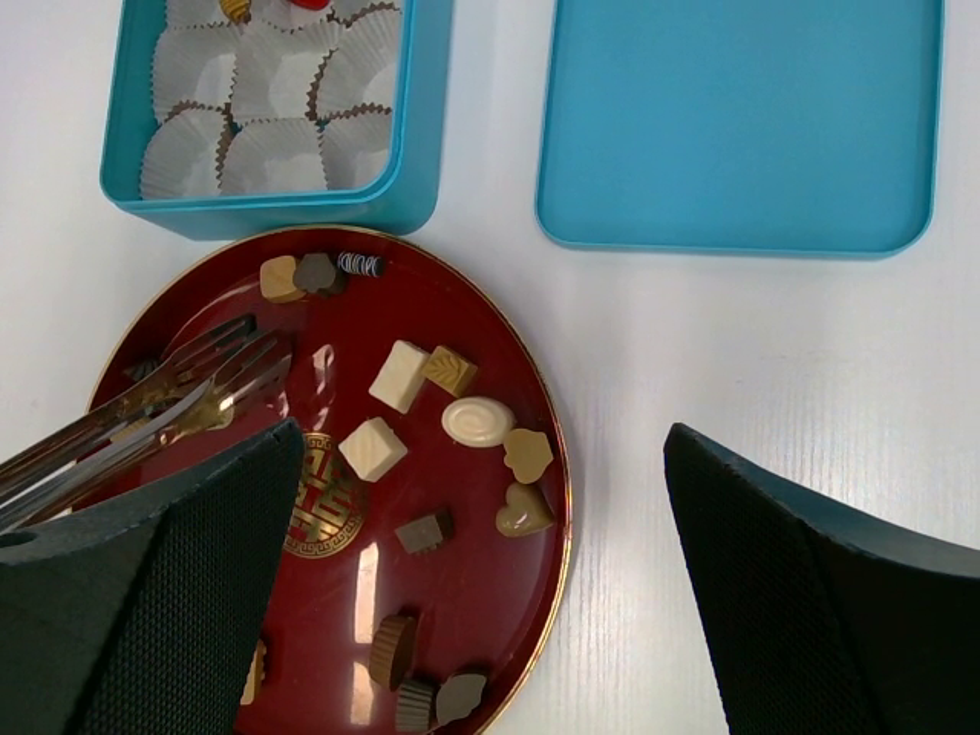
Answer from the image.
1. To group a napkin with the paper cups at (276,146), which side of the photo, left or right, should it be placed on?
left
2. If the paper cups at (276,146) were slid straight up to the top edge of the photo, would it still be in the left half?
yes
